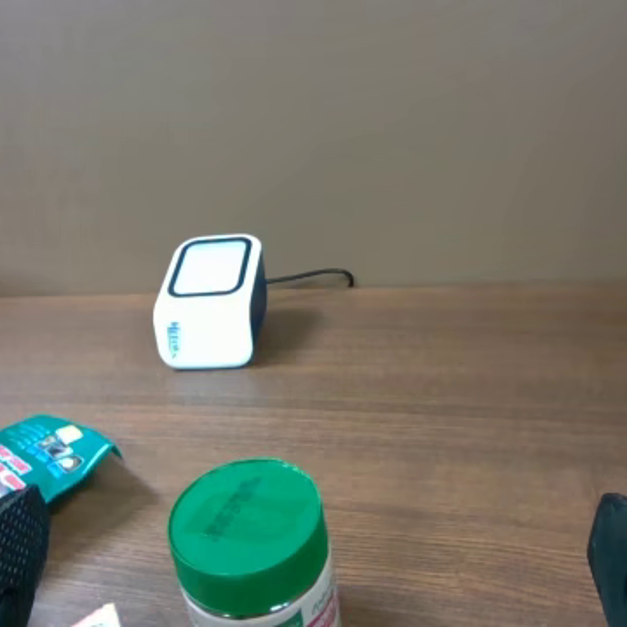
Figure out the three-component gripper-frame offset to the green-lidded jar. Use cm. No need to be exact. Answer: left 3; down 10; forward 10
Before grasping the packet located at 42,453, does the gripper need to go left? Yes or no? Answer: Yes
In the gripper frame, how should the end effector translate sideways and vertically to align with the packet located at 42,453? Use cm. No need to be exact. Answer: left 18; down 17
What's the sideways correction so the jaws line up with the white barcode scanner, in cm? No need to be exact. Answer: left 10
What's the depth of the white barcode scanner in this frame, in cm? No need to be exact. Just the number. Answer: 50
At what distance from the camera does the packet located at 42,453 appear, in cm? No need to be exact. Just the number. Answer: 37
